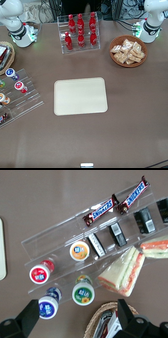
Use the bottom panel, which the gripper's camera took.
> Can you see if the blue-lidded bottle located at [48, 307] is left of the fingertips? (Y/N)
Y
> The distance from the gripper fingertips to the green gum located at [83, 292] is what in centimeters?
18.0 cm from the fingertips.
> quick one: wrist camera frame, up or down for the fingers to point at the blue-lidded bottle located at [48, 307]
Down from the camera's view.
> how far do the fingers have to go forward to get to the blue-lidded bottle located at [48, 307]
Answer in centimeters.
Looks like 17.0 cm.
